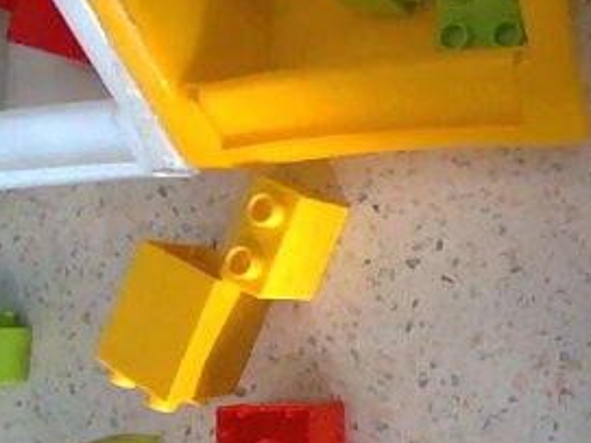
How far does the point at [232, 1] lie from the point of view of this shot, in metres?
0.262 metres
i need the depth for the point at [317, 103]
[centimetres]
22.9 centimetres
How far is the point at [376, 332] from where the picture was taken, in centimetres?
25.9 centimetres
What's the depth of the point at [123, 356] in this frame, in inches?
10.5 inches
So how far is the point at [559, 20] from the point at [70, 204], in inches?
8.0 inches
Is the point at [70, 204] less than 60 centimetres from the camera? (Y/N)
Y
